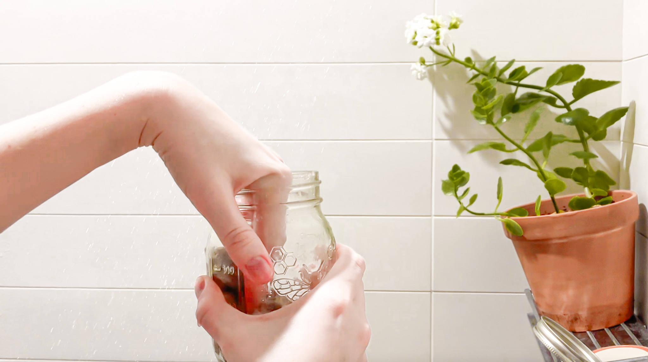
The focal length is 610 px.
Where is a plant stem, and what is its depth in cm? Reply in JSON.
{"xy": [529, 87], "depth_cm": 71.7}
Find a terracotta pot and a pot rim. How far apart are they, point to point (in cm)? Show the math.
Terracotta pot: at (581, 260), depth ≈ 64.7 cm
Pot rim: at (576, 211), depth ≈ 62.8 cm
Gap in the image plane ≈ 5.4 cm
Depth gap = 64.7 - 62.8 = 1.9 cm
Total distance = sqrt(gap in the image plane^2 + depth gap^2) = sqrt(5.4^2 + 1.9^2) = 5.7 cm
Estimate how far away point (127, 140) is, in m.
0.398
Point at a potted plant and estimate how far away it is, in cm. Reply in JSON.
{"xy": [552, 224], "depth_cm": 63.7}
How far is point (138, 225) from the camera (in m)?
0.824
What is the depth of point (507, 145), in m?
0.767
